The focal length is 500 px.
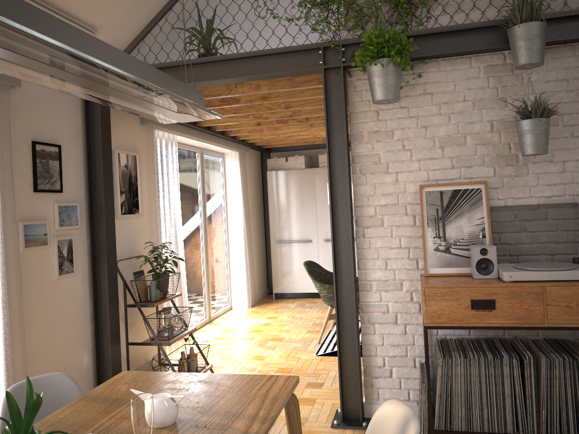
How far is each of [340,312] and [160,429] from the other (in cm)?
190

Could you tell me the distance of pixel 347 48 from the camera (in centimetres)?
335

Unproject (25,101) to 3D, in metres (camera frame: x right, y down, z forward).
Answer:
(-1.70, -0.61, 3.23)

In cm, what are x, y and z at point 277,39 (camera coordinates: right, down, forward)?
(-13, -170, 545)

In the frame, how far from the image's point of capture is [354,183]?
337 centimetres

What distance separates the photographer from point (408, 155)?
3.29m

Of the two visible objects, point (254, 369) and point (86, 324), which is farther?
point (254, 369)

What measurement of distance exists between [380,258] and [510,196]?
0.90 metres

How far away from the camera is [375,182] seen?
3337 millimetres

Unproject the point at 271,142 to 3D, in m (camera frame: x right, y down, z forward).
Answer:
(-0.27, -0.80, 7.48)

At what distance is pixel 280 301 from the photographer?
25.0 feet

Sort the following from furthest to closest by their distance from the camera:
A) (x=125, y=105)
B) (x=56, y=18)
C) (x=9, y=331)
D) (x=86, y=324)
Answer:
(x=86, y=324)
(x=9, y=331)
(x=125, y=105)
(x=56, y=18)

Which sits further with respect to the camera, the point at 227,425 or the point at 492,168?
the point at 492,168

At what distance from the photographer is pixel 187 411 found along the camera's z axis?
5.69ft

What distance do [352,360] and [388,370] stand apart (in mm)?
245

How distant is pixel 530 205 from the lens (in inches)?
122

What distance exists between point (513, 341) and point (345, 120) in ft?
5.65

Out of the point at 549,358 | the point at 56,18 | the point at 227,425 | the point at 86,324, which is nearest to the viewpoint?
the point at 56,18

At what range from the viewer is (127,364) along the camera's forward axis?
13.1 ft

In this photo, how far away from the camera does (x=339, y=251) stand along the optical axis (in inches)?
132

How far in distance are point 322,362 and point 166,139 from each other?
2.62 meters

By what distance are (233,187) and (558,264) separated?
464cm
